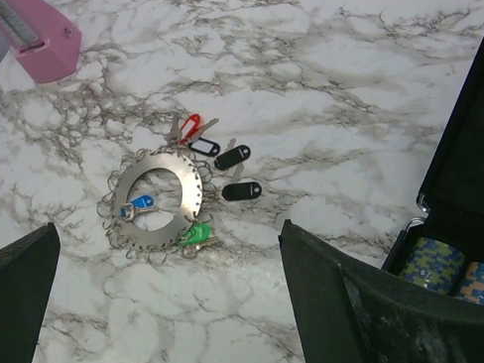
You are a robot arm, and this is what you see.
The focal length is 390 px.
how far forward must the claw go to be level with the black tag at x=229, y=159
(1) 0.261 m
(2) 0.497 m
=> 1
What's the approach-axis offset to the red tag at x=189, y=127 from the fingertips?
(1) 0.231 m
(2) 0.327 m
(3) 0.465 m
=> 2
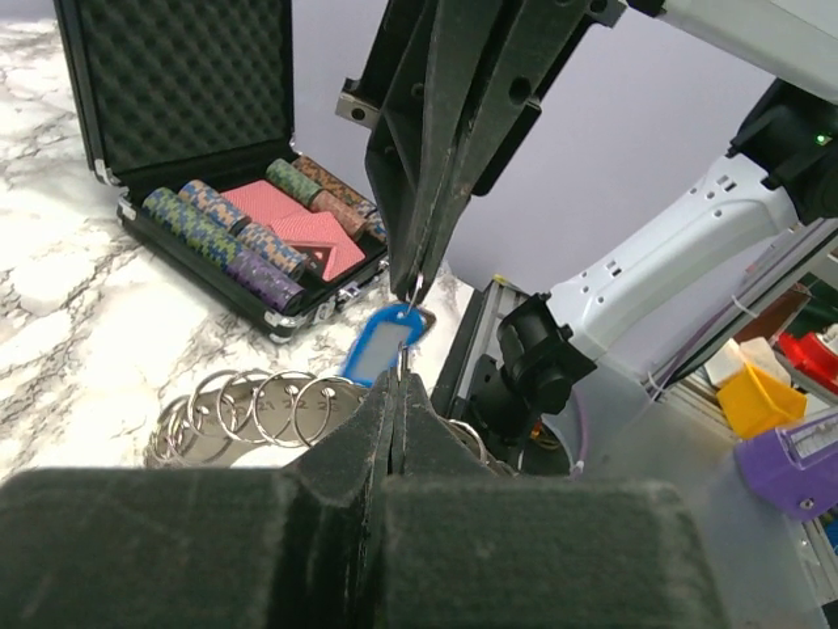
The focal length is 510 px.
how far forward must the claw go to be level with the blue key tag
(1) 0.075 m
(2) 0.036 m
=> 2
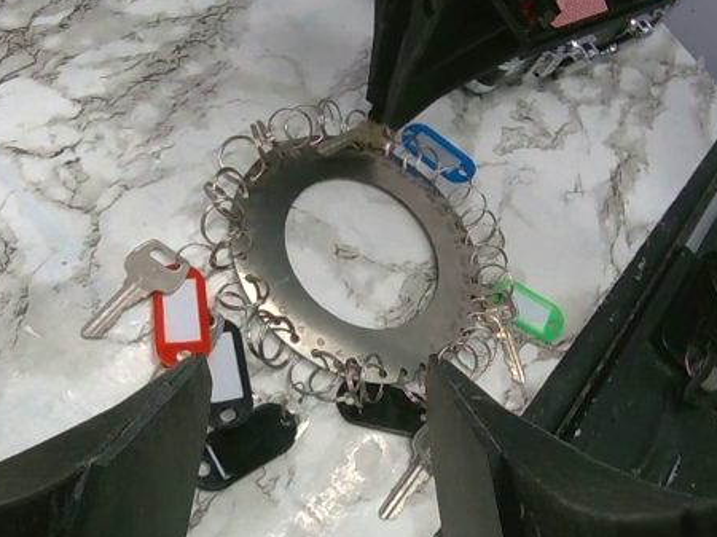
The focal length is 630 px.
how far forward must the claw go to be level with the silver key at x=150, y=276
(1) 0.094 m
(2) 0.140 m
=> 1
